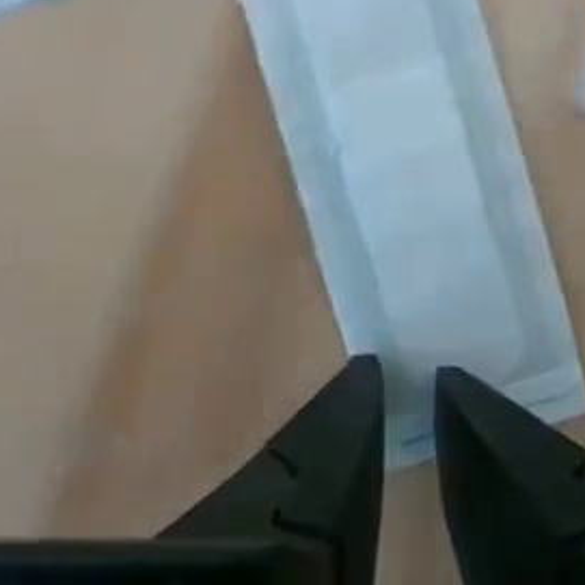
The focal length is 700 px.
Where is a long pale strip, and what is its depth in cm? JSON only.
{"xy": [396, 160], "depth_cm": 9.0}
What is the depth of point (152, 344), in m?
0.095
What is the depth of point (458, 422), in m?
0.089
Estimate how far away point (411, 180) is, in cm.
9.0
